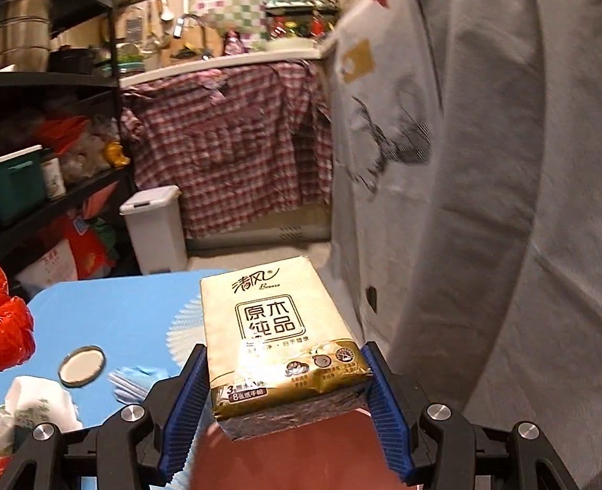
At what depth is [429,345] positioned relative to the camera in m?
0.329

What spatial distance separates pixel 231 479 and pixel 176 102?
1.215 m

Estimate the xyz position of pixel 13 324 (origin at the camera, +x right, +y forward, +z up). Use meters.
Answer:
(-0.225, 0.171, -0.056)

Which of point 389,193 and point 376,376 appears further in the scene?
point 389,193

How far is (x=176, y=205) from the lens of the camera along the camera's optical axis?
117.9 centimetres

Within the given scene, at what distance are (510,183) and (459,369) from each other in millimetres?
203

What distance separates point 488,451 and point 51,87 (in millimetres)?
1219

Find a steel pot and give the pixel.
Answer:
[15,31]

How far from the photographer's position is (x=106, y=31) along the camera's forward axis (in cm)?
133.8

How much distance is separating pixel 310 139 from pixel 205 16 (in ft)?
3.548

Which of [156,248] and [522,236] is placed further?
[156,248]

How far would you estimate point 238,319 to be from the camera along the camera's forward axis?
118mm

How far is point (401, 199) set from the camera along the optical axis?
460mm

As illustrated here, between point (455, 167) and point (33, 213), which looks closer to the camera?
point (455, 167)

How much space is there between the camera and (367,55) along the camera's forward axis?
0.427m

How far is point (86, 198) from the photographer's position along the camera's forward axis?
2.725 ft

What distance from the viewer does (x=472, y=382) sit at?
29.6cm

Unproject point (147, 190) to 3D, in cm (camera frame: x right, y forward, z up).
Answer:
(-61.0, 117.7, 22.8)
